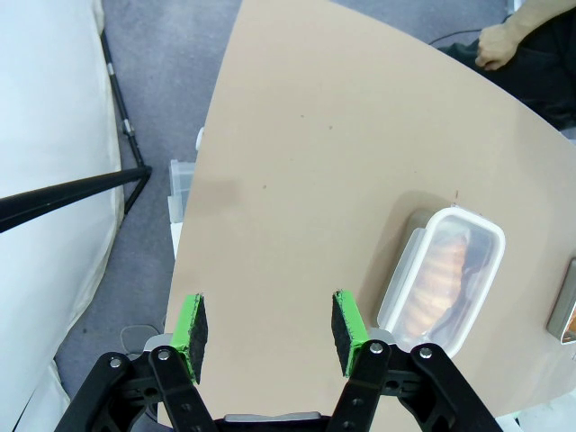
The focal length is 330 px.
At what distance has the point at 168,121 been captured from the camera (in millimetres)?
1300

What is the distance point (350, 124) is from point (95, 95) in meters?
1.23

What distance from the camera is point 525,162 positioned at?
40.1cm

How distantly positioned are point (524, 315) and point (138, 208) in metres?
1.40

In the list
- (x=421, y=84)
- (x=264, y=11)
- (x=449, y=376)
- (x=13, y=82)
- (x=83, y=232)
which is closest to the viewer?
(x=449, y=376)

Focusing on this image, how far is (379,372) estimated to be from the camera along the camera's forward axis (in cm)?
9.1

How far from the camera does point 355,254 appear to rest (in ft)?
1.25

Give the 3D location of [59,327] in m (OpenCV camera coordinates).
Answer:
(-0.879, 0.414, 1.045)

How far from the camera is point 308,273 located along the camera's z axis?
37.8 centimetres

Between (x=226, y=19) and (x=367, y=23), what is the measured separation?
1.18 m

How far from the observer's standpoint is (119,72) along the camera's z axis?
1234mm

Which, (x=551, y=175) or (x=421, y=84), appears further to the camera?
(x=551, y=175)

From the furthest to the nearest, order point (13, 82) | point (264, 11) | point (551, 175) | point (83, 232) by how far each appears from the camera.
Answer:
point (83, 232) > point (13, 82) > point (551, 175) > point (264, 11)

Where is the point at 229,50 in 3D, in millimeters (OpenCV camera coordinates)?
(-57, -189, 322)

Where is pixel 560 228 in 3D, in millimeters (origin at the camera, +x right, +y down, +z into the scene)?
(509, 9, 439)

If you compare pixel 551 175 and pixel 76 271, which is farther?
pixel 76 271

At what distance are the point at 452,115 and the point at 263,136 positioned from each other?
0.25 m

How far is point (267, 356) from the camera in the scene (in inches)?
15.39

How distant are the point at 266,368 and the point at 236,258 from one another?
0.509ft

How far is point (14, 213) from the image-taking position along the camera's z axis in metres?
0.30

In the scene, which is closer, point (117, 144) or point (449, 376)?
point (449, 376)

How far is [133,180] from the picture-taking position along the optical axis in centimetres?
97.2

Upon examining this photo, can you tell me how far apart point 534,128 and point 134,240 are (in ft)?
4.75
